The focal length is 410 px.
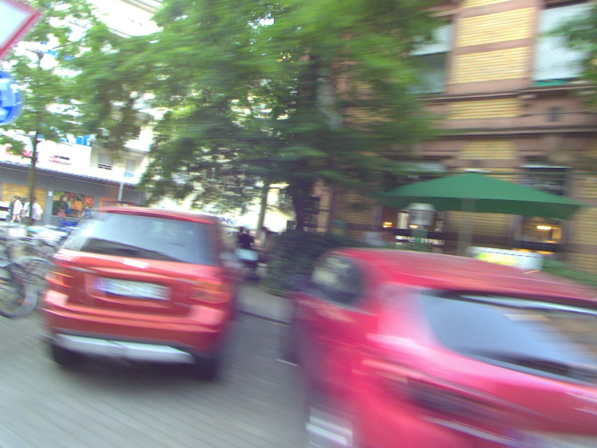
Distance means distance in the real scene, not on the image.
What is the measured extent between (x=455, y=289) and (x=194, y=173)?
6.72m

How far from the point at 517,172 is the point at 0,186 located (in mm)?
29198

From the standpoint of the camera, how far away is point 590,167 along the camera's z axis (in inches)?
286

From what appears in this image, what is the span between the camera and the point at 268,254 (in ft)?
35.3

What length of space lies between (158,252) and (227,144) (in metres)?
3.70

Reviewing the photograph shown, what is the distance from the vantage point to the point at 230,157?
6.81 meters

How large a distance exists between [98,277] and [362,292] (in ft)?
7.23

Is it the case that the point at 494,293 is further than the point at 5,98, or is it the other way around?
the point at 5,98

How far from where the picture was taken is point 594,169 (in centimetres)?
730

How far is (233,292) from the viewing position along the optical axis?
3.99 metres

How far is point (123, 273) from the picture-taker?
3.34 meters

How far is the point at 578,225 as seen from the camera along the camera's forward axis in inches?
394

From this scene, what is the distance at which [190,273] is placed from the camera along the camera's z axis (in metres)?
3.47

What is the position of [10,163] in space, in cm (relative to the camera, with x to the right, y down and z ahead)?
(-1815, -368, 2445)

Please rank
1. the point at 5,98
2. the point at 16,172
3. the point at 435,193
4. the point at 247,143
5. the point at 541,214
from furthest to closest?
1. the point at 16,172
2. the point at 541,214
3. the point at 435,193
4. the point at 247,143
5. the point at 5,98

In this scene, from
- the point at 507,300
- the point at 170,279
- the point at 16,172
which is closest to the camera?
the point at 507,300

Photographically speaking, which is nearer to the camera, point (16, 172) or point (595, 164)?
point (595, 164)

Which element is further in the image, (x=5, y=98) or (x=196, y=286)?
(x=5, y=98)

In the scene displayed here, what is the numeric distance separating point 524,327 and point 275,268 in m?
6.72

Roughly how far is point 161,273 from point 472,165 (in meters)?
9.72

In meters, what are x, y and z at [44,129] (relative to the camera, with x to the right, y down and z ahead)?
(-6.74, -2.43, 10.40)

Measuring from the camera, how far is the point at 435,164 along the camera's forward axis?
11.7 m

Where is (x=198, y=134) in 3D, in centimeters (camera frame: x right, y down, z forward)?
(-154, -130, 620)
